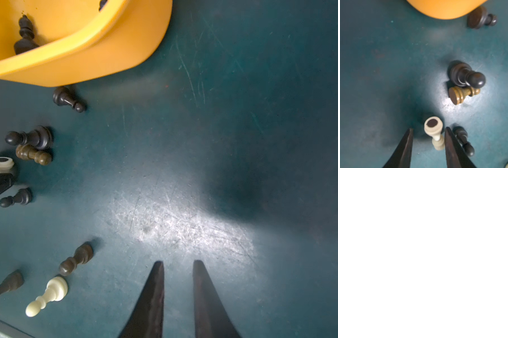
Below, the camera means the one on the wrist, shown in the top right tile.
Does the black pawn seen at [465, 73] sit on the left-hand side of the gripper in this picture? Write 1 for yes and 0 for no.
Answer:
0
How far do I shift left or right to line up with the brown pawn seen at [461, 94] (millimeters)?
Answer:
27 millimeters right.
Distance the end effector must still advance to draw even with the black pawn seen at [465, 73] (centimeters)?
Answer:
About 0.5 centimeters.
